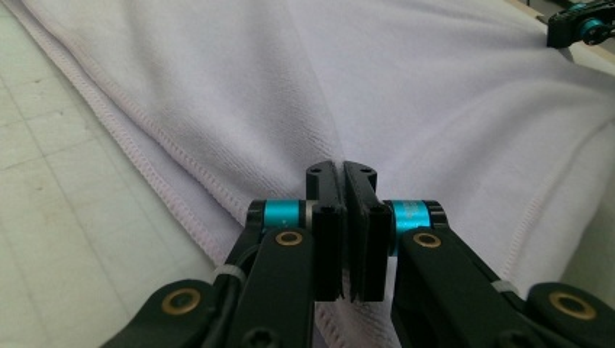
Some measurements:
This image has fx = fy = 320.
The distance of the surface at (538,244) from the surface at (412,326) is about 12.3 cm.
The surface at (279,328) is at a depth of 4.8 cm.
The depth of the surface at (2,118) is 13.5 cm.
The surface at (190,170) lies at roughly 12.1 cm from the camera.
